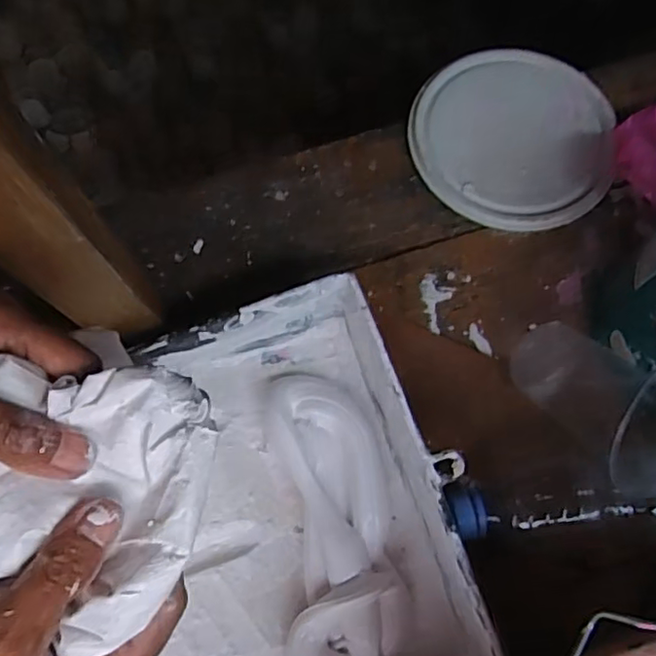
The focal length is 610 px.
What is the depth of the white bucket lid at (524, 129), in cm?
53.7
